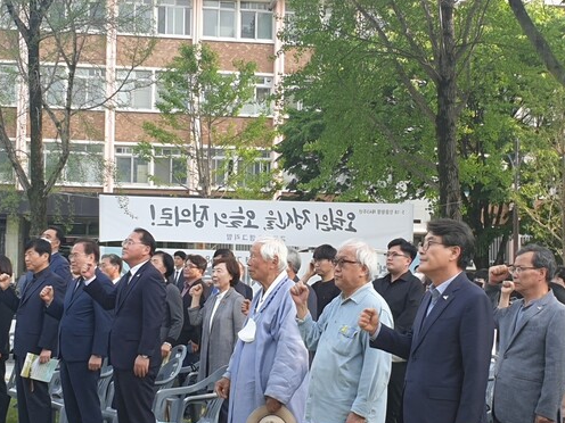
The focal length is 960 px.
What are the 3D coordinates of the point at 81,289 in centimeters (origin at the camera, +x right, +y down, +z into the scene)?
(-189, 73, 900)

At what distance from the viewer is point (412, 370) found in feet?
16.0

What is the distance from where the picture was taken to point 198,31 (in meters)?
39.9

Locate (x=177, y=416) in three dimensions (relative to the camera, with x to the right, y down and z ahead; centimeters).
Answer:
(-86, 167, 774)

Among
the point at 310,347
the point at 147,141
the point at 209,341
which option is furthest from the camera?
the point at 147,141

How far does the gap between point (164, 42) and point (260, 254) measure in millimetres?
35084

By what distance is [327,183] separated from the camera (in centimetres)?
3204

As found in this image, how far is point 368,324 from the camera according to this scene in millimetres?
4815

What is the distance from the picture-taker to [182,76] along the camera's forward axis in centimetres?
2959

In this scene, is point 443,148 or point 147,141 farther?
point 147,141

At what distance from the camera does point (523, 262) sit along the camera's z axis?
6.00 m

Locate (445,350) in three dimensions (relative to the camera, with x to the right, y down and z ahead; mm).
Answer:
(815, 696, 4734)

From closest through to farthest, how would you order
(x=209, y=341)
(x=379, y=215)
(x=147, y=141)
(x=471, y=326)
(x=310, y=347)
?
(x=471, y=326) → (x=310, y=347) → (x=209, y=341) → (x=379, y=215) → (x=147, y=141)

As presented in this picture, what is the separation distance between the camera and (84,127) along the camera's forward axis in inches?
771

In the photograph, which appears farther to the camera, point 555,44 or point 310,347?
point 555,44

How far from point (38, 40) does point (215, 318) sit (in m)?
9.94

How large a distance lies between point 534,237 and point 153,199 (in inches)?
770

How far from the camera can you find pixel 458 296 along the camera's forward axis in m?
4.79

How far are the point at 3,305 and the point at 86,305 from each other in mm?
1758

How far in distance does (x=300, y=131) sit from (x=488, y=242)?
7.90 meters

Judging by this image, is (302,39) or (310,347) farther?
(302,39)

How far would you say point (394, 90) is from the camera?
2488 cm

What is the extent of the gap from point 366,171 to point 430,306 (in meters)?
17.8
